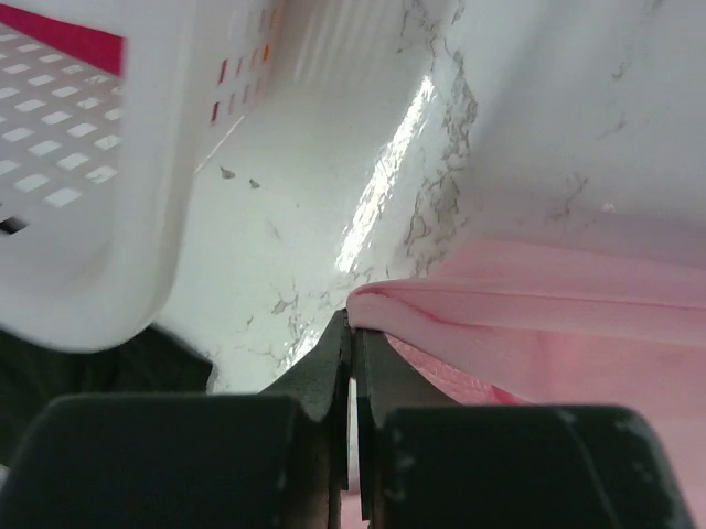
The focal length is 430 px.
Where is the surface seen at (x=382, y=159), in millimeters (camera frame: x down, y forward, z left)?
(-41, 165, -9)

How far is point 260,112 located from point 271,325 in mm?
102

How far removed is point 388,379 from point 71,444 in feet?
0.202

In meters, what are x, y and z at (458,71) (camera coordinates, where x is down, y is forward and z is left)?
(-0.065, 0.144, -0.033)

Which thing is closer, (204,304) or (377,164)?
(377,164)

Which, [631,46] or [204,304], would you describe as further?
[204,304]

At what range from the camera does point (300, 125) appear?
0.168 meters

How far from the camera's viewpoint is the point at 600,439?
0.032m

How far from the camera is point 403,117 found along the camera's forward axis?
0.156 meters

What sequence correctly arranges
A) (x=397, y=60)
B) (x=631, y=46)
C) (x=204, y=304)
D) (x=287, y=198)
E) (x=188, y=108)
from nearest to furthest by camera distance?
(x=188, y=108), (x=631, y=46), (x=397, y=60), (x=287, y=198), (x=204, y=304)

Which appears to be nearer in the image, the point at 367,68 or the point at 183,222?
the point at 183,222

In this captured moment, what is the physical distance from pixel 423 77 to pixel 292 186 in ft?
0.221

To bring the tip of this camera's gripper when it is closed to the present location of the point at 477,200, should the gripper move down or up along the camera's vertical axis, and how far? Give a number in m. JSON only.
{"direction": "up", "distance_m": 0.043}

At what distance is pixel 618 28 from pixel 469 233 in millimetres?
78

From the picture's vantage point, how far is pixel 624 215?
5.80 inches

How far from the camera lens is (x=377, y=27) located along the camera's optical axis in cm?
14.5

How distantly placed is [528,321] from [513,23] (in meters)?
0.099

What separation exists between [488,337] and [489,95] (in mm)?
86

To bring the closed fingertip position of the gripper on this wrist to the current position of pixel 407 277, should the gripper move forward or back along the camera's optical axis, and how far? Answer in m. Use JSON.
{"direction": "forward", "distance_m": 0.034}

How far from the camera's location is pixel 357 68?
0.153 metres

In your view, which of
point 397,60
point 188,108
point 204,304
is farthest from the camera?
point 204,304

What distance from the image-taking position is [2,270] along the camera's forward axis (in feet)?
0.323

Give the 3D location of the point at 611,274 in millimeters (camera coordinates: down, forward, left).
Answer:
(3, 152, -90)

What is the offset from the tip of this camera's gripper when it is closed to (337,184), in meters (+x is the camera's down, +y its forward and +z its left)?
(-0.052, 0.025, 0.007)

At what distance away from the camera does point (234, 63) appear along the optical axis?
11.1cm

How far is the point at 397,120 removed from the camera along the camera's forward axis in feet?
0.514

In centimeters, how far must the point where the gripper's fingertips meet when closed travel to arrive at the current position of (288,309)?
6.9
